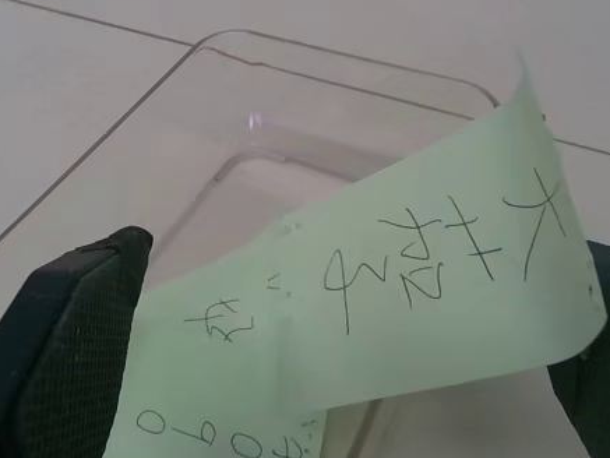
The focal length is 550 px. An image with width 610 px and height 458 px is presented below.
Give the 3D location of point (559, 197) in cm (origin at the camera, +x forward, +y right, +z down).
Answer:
(7.5, 3.5, -0.4)

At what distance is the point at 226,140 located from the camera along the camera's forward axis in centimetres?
23.0

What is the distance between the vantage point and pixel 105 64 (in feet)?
0.887

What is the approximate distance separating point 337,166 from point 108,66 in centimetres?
13.5

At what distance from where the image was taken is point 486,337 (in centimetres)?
8.2

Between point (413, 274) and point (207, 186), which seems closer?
point (413, 274)

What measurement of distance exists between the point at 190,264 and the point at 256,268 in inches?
1.03

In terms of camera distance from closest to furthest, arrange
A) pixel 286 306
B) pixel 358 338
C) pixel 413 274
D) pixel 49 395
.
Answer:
pixel 49 395
pixel 413 274
pixel 358 338
pixel 286 306

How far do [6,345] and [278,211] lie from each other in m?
0.145

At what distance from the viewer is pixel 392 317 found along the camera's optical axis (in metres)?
0.115

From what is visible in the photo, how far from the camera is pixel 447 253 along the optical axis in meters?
0.091

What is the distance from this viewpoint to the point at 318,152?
22.5cm

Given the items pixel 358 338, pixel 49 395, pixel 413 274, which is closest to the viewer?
pixel 49 395

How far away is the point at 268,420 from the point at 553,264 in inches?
3.97

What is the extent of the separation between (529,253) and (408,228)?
0.031 m

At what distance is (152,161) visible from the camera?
223mm

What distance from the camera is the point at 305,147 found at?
22.8 cm

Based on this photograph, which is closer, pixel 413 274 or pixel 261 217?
pixel 413 274

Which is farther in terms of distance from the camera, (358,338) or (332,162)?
(332,162)

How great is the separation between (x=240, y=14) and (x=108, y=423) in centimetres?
26.3

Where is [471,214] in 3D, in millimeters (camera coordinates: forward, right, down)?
(87, 26, -2)

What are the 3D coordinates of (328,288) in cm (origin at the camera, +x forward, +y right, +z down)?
(13.6, 0.6, 1.4)

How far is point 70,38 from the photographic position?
0.289 m
